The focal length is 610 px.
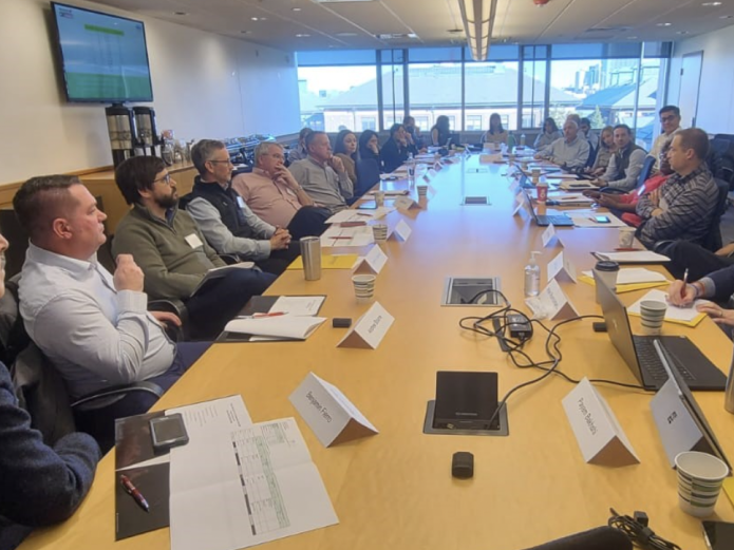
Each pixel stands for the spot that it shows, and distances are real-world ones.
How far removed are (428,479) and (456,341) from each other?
0.72m

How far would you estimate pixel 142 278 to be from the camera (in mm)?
2168

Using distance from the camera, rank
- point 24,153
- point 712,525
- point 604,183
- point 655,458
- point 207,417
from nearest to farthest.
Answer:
point 712,525 < point 655,458 < point 207,417 < point 24,153 < point 604,183

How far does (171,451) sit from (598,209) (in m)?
3.68

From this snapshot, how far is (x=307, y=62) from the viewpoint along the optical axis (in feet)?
44.7

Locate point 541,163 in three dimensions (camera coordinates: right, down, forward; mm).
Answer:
(2252, -1433, 7706)

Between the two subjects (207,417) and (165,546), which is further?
(207,417)

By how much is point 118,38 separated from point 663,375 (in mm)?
6513

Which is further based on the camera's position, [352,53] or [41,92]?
[352,53]

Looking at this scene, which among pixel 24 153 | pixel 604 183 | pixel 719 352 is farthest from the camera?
pixel 604 183

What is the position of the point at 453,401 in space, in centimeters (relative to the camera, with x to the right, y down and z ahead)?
(22, 31, 149)

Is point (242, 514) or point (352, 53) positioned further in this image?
point (352, 53)

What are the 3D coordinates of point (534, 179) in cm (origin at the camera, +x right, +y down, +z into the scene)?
(154, -86, 547)

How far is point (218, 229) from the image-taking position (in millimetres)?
3734

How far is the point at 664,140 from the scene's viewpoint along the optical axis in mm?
5206

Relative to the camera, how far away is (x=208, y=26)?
27.3ft

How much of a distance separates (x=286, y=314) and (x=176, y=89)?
21.7 feet

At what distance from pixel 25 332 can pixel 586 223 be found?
3.08 metres

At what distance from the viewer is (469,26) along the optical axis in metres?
6.08

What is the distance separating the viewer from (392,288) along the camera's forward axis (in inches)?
96.3

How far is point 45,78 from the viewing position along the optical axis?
18.4 ft

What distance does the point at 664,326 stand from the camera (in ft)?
6.33

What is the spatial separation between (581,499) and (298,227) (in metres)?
3.49
